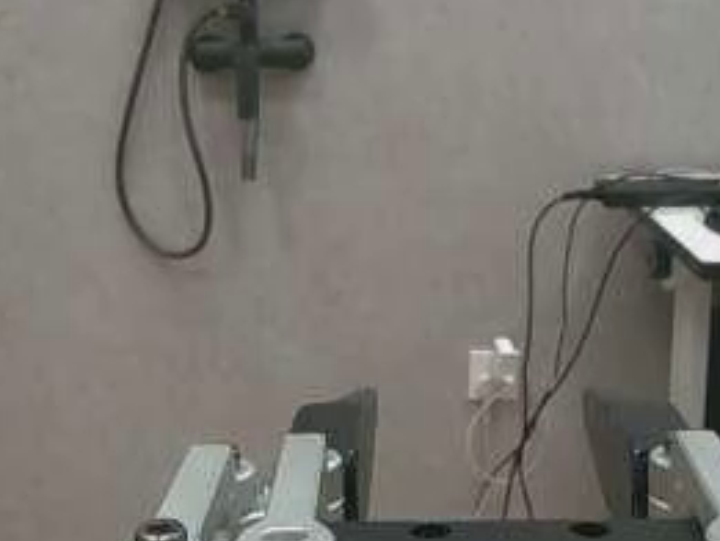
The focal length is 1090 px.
<question>Depth to the spot at <486, 142>, please. Reply in plain English.</question>
<answer>Around 1.76 meters.</answer>
<question>Check whether the distance from the camera to the spot at <635, 235> exceeds 3 meters. True or false?</question>
<answer>False</answer>
<question>Along the viewing direction, how far away is the spot at <246, 64>? Reply in plain English.</question>
<answer>About 1.63 meters.</answer>
<question>Checking: how far is the spot at <660, 305> from the spot at <486, 142>? Reply in plain English.</question>
<answer>approx 0.41 meters</answer>
<question>What distance is the spot at <191, 263> from the camera at? Reply in plain English.</question>
<answer>That's 1.81 meters.</answer>
<question>The spot at <17, 263>: more than 1 meter from the lens or not? True or false?</question>
<answer>True</answer>
